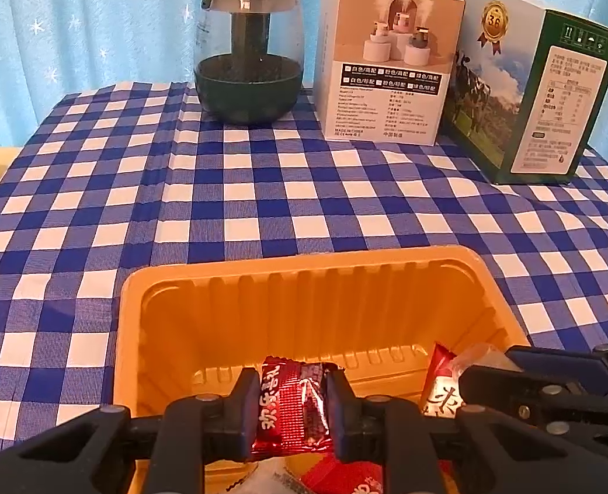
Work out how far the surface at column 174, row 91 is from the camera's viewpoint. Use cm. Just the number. 55.6
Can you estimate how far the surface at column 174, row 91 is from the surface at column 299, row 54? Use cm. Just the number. 18.8
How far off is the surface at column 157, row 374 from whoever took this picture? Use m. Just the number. 0.205
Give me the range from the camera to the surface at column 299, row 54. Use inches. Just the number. 19.0
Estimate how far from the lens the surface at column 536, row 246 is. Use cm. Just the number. 37.3
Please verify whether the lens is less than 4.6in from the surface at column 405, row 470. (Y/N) Y
